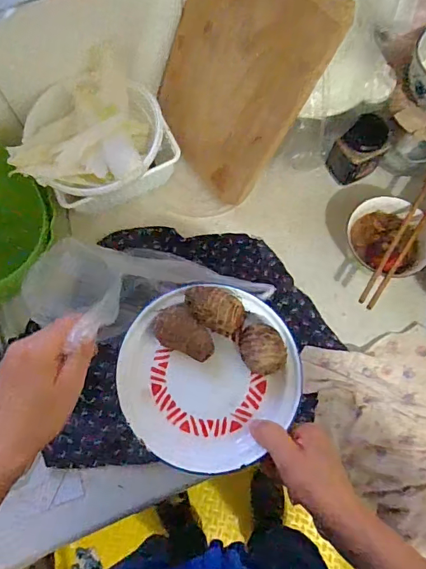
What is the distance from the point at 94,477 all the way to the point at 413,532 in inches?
14.75

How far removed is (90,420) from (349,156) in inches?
18.62

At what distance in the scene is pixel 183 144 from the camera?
2.003ft

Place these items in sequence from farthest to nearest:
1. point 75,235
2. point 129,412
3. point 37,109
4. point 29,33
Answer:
1. point 75,235
2. point 37,109
3. point 29,33
4. point 129,412

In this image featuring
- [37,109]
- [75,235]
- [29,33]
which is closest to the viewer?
[29,33]

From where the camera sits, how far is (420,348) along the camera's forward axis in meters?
0.592

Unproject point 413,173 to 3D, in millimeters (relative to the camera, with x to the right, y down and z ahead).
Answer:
(290, -161, 647)

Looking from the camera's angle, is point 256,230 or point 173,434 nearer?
point 173,434

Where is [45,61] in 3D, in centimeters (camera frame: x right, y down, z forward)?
(-20.8, -27.6, 53.1)

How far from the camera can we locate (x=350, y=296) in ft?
1.989

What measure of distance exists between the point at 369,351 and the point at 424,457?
13.6 cm

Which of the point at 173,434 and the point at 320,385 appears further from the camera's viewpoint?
the point at 320,385

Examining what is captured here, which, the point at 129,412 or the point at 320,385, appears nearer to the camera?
the point at 129,412

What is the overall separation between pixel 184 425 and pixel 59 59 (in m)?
0.458

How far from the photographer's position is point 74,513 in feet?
1.774

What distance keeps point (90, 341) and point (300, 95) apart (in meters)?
0.335

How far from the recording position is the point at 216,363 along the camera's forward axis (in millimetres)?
415

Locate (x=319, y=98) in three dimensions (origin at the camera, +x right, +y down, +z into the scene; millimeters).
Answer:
(124, -216, 515)

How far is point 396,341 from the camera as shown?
596 mm

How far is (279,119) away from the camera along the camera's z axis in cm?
50.2

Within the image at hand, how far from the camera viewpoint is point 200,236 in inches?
25.26

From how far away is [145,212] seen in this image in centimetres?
62.8

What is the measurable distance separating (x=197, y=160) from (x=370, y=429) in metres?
0.410
